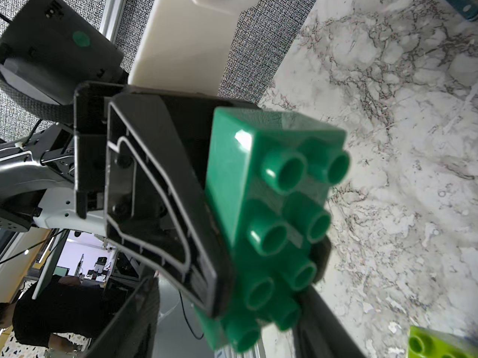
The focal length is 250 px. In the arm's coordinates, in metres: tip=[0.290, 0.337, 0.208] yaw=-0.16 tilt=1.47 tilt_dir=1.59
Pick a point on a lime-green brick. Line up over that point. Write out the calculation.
Lime-green brick: at (443, 357)
Where the gripper would land: (442, 354)
Error right in the image ≈ 0.000 m
Error up in the image ≈ -0.001 m
Image right, in the arm's axes = (cos(yaw), sin(yaw)) = (cos(-0.16), sin(-0.16)) = (0.987, -0.159)
Image up, in the arm's axes = (-sin(yaw), cos(yaw)) = (0.159, 0.987)
Move = error right × image right + error up × image up = 0.000 × (0.987, -0.159) + (-0.001) × (0.159, 0.987) = (0.000, -0.001) m
Target = tip + move = (0.290, 0.337) + (0.000, -0.001) = (0.290, 0.336) m
Distance to move = √(0.000² + (-0.001)²) = 0.001 m
Already lined up (within 0.02 m)? 0.001 < 0.02, so yes
